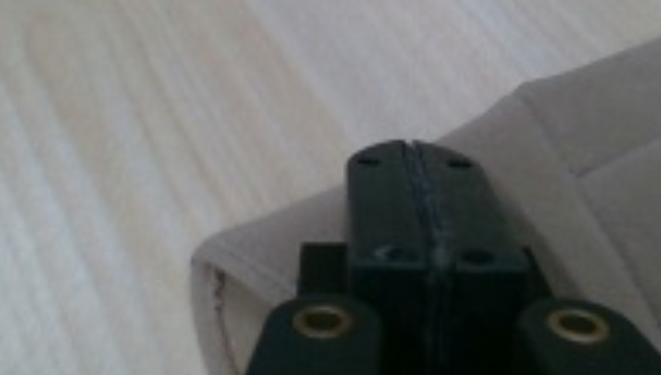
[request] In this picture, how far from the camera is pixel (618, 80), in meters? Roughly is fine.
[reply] Looks like 0.11 meters.
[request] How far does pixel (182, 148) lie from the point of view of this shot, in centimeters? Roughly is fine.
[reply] Somewhere near 13 centimeters.
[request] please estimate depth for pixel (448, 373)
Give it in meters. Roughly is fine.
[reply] 0.08 meters or so.
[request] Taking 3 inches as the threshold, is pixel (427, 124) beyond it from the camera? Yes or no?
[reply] yes
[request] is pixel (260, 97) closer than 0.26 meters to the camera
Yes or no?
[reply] yes
